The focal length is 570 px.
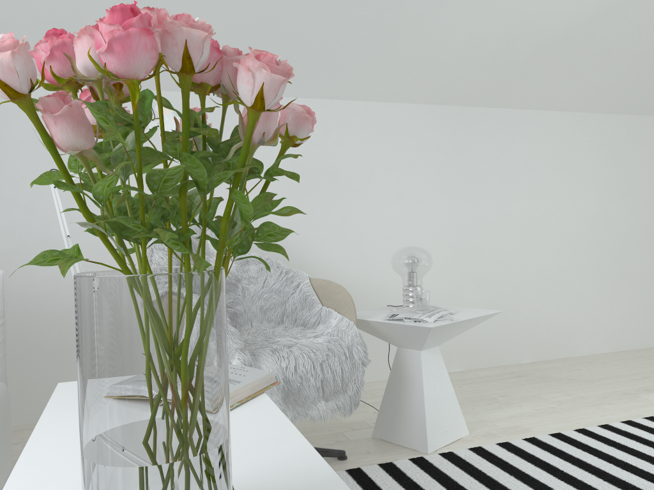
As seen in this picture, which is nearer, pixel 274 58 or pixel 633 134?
pixel 274 58

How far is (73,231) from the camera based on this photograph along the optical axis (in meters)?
2.76

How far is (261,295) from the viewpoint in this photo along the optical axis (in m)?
2.42

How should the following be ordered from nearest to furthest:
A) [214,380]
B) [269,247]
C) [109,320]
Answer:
[109,320] → [214,380] → [269,247]

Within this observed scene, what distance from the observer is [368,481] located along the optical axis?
6.41ft

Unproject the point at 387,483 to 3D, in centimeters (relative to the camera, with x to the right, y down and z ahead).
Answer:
(21, 81, 193)

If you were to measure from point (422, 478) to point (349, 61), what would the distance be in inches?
80.9

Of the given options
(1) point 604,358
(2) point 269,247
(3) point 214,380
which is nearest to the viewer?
(3) point 214,380

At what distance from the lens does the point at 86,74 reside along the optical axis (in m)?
0.62

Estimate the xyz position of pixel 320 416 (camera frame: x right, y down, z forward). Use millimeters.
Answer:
(-23, 585, 1931)

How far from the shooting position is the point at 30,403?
2.71 metres

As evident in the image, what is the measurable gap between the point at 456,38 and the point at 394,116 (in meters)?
0.55

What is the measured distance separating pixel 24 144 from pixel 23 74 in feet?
8.22

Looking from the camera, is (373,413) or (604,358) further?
(604,358)

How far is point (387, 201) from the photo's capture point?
3309mm

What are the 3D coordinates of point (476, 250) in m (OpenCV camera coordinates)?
(0.92, 0.03, 3.51)

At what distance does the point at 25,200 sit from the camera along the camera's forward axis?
2.70 m

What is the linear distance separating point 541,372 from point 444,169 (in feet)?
4.41

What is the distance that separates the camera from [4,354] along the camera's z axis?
2065mm

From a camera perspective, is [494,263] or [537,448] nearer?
[537,448]

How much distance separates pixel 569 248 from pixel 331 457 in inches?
93.5

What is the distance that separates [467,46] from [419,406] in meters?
1.93

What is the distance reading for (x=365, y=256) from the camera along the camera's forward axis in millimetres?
3265
